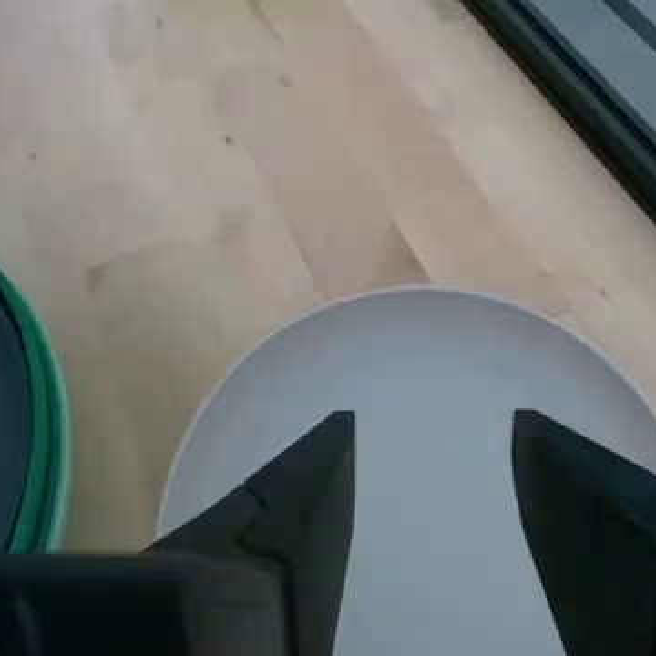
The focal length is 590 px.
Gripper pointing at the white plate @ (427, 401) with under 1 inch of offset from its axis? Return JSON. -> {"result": false}
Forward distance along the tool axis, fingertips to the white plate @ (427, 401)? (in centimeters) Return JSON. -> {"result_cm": 11.8}
